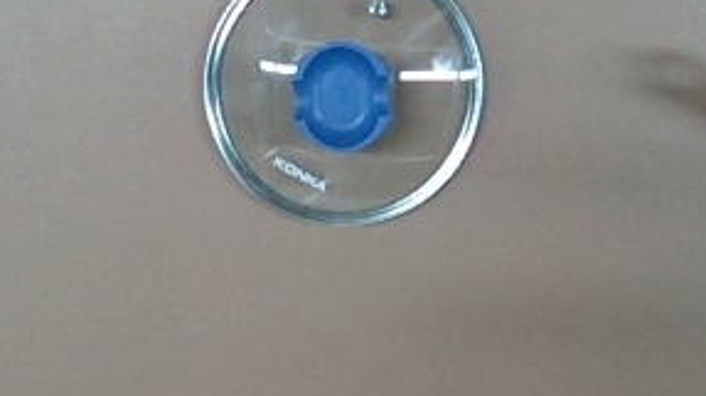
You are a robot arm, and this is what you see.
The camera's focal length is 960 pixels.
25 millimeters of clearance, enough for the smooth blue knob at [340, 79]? Nope.
